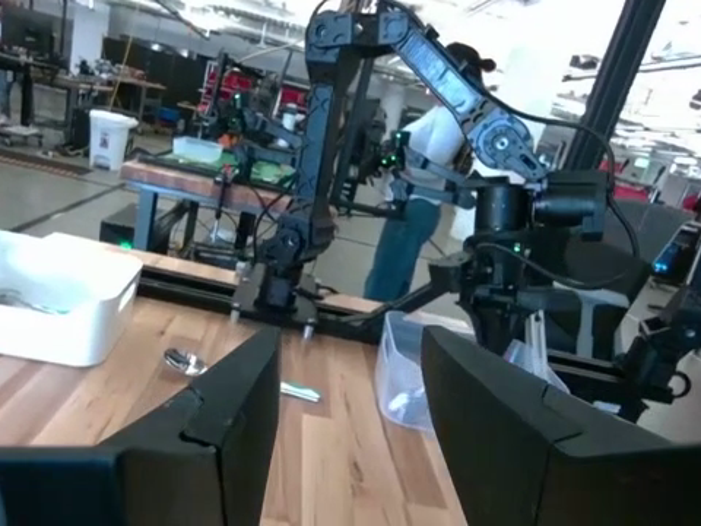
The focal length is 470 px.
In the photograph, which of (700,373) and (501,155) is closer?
(501,155)

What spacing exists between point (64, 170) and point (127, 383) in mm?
4888

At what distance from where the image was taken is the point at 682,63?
13.267 feet

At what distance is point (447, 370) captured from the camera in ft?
0.30

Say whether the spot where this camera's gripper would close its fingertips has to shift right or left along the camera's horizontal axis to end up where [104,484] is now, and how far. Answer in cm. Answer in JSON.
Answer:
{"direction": "left", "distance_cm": 1.9}

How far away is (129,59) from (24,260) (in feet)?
16.18

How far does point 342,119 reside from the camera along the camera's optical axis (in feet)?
2.14

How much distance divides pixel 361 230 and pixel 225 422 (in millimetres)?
4197

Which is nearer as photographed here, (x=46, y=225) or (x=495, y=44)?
(x=46, y=225)

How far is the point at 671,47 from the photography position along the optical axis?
13.316 feet

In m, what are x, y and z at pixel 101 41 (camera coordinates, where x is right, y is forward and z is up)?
(-2.498, 4.543, 2.221)

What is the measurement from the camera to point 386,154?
6.172ft

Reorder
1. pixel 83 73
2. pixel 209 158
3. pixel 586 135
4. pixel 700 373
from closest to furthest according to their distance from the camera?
pixel 586 135
pixel 209 158
pixel 700 373
pixel 83 73

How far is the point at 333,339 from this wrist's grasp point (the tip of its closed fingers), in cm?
57.8

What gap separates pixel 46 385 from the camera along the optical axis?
0.42m

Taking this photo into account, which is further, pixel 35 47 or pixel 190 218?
pixel 35 47

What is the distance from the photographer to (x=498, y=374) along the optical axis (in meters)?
0.08

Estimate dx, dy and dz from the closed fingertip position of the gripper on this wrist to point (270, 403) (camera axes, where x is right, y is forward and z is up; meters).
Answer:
(-0.016, -0.023, -0.006)

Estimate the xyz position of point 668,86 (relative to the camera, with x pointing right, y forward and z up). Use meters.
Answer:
(2.656, 4.179, 1.478)

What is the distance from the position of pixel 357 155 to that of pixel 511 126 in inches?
60.07

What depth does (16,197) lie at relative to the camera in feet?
11.32

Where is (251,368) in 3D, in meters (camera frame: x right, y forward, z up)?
(-0.017, 0.079, -0.018)

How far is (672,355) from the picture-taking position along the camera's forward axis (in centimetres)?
75.1

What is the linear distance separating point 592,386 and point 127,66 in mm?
5159

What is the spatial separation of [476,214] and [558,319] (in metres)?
1.42

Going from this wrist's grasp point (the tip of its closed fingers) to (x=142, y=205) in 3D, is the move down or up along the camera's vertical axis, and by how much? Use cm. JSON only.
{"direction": "up", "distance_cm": 22.7}

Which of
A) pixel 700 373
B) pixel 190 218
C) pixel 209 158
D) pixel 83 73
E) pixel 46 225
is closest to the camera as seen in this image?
pixel 209 158
